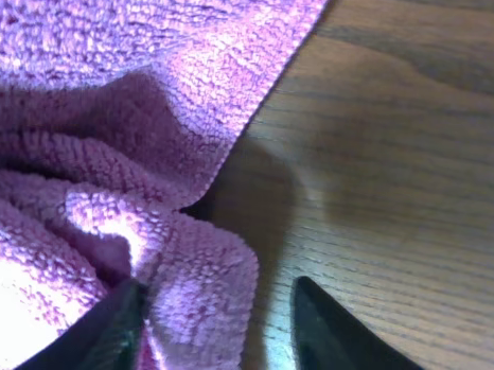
[request] Is the purple cloth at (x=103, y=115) less than 2 inches away from the gripper tips or not? True or false?
[reply] False.
